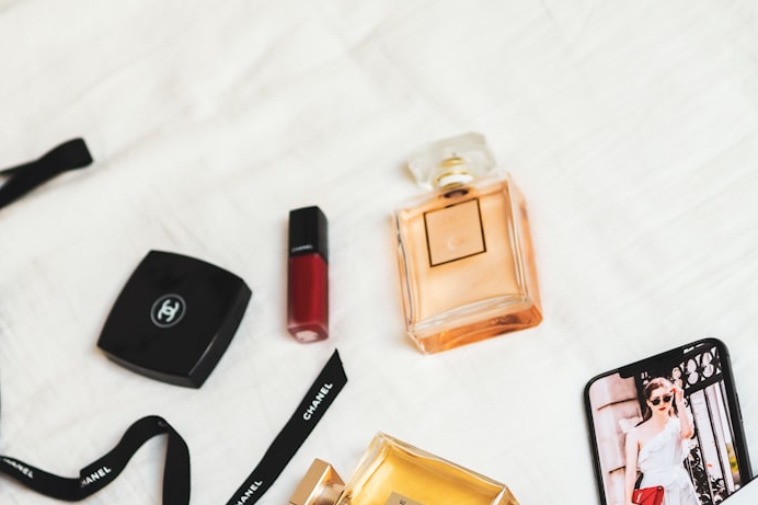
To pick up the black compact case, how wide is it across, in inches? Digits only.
2.7
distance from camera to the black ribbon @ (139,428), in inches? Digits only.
27.8
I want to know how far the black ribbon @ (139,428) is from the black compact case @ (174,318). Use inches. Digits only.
2.4
